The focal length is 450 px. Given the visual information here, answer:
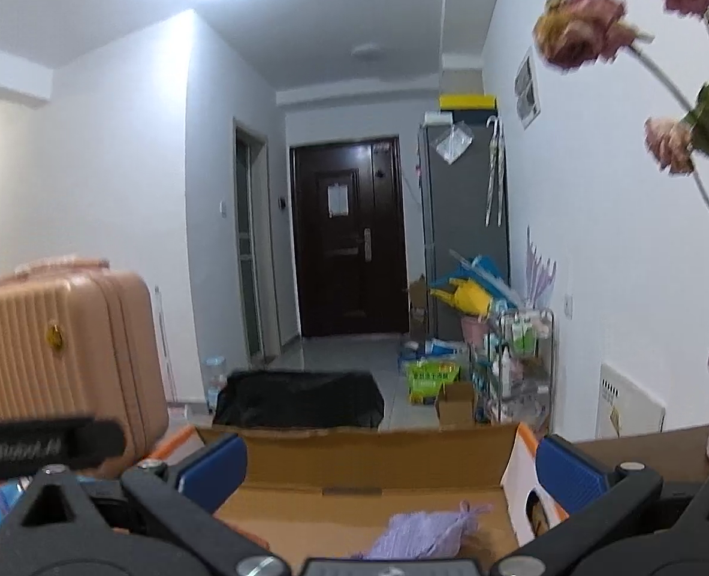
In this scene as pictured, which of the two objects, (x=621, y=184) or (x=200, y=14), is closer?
(x=621, y=184)

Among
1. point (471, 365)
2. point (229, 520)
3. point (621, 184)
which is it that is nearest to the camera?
point (229, 520)

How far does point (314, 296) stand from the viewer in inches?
190.55

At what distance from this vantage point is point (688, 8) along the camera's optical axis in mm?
219

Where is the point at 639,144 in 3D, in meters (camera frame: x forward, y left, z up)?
(0.942, -0.720, 0.393)

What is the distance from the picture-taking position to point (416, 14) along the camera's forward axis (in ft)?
9.446

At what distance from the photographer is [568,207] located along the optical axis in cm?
157.2

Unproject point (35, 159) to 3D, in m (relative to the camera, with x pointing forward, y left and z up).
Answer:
(2.727, 2.501, 1.066)

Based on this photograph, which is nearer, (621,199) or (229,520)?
(229,520)

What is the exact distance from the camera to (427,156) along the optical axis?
2839 mm

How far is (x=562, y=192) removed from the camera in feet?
5.343

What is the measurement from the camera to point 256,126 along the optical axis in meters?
3.888

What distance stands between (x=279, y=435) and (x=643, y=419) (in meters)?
0.982

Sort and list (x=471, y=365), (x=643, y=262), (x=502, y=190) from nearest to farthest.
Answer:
1. (x=643, y=262)
2. (x=471, y=365)
3. (x=502, y=190)

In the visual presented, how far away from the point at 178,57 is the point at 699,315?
306.7 centimetres

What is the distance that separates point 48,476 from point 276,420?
1200 mm

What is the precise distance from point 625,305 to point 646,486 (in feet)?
4.104

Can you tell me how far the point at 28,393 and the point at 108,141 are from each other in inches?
111.84

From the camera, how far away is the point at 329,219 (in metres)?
4.742

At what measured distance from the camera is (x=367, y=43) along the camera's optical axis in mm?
3400

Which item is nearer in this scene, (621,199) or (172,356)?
(621,199)

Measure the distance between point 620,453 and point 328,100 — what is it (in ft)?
15.248

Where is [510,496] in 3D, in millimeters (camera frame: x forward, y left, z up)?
(345, -136, -182)
